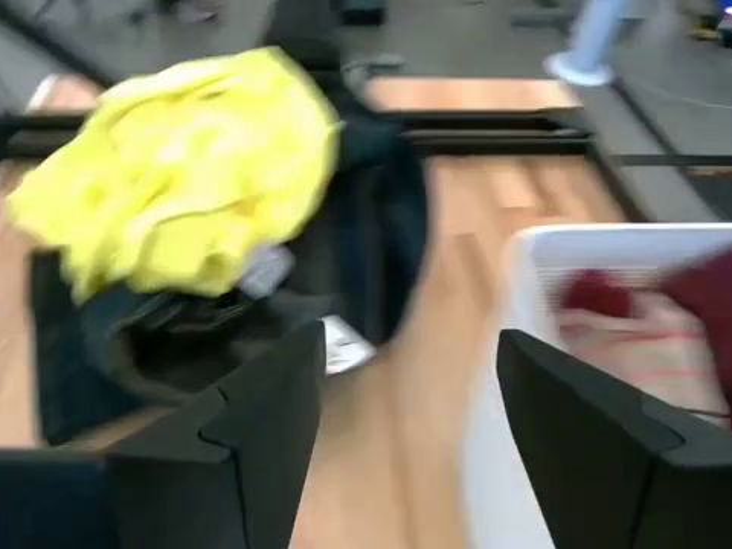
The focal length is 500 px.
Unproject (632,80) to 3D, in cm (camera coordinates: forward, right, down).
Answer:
(243.0, 130.8, -95.5)

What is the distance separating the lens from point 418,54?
2361mm

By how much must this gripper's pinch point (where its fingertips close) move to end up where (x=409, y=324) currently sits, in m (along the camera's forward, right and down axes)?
(0.362, 0.032, 0.028)

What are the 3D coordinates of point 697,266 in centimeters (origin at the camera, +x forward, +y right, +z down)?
(25.8, 17.3, -0.4)

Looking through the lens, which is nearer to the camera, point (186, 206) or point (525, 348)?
point (525, 348)

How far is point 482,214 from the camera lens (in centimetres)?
57.2

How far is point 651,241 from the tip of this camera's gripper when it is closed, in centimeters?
20.8

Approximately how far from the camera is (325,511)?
0.363m

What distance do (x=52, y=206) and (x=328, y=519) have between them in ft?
1.009

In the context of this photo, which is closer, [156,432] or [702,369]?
[156,432]

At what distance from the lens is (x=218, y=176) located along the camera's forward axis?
344mm

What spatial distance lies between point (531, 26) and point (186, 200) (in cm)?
281.7

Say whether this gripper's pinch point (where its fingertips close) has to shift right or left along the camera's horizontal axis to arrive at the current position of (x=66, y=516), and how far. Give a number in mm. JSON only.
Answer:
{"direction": "left", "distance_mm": 32}

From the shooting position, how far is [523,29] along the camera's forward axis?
2.608 meters

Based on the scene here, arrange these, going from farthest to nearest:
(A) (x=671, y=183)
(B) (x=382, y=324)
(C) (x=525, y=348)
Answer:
(A) (x=671, y=183)
(B) (x=382, y=324)
(C) (x=525, y=348)

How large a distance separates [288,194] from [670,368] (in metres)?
0.260

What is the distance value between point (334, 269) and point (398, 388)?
12.3 centimetres

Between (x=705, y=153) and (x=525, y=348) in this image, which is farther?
(x=705, y=153)

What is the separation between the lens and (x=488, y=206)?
58.0 centimetres

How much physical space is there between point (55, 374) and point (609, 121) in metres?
2.351

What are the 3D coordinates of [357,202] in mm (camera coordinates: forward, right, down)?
(387, -7, -56)

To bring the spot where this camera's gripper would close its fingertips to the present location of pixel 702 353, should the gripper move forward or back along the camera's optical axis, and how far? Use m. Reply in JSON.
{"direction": "forward", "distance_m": 0.136}

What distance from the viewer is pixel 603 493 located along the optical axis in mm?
69

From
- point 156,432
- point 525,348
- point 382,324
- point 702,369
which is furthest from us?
point 382,324

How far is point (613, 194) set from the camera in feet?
1.996

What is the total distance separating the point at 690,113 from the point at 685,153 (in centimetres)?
34.7

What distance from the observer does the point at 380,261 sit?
1.262 ft
